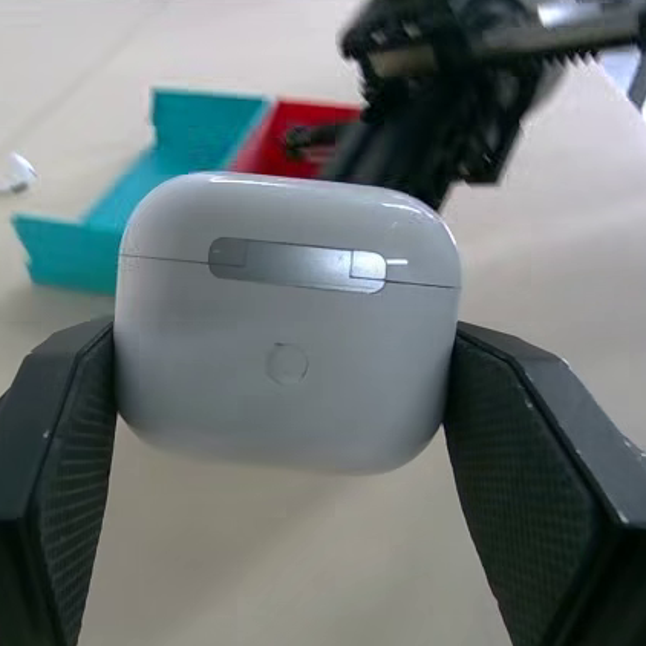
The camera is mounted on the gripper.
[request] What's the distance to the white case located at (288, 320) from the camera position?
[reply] 89 millimetres
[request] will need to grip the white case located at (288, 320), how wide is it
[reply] 52 millimetres
